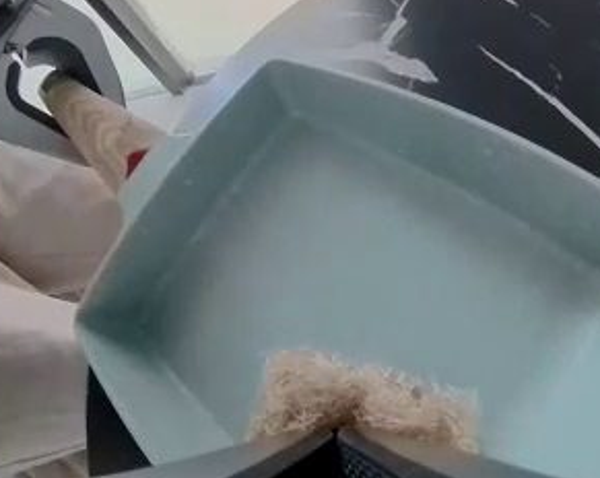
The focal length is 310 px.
Give me the direct distance from the scrubber at pixel (365, 394) to the pan at pixel (413, 270).
52 millimeters.
Give me the direct distance from the point at (565, 322) to the point at (310, 209).
115 millimeters.
Give me the direct distance from the point at (347, 310) to the point at (108, 155).
139 millimeters.
Give me the direct distance from the point at (157, 233) to the point at (174, 66).
1455 millimeters.
Which has the larger depth value, the pan at pixel (413, 270) or the point at (108, 155)?
The point at (108, 155).
